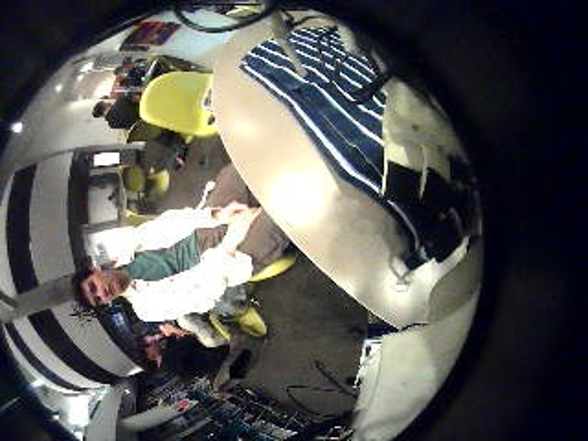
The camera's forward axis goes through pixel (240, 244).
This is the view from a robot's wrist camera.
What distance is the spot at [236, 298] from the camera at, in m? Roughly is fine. 1.14
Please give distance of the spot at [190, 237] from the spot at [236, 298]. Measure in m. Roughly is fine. 0.76
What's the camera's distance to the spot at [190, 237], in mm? 601
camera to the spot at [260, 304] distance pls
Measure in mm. 1328
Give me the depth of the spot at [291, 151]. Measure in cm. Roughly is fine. 15
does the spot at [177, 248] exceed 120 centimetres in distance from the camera no
